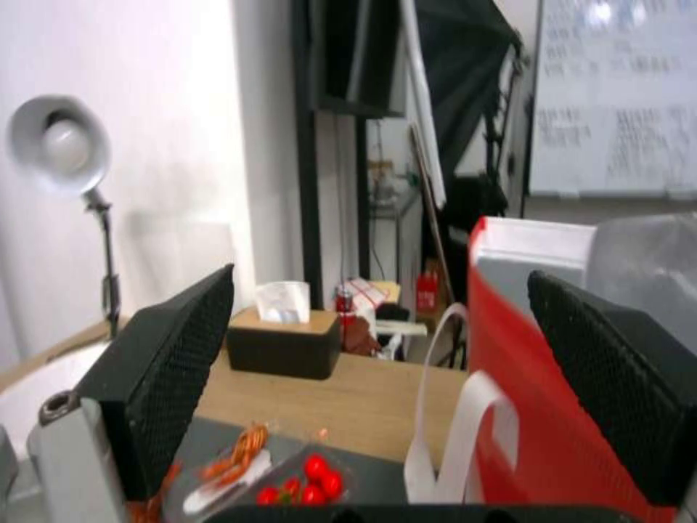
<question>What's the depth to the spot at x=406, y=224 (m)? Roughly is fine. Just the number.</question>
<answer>2.02</answer>
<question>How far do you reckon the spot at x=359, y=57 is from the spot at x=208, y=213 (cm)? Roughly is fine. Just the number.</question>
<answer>50</answer>
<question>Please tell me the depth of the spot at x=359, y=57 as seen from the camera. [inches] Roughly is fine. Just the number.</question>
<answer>37</answer>
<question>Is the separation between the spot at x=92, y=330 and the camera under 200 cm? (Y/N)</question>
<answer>Y</answer>
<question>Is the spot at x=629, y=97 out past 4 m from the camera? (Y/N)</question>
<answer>N</answer>
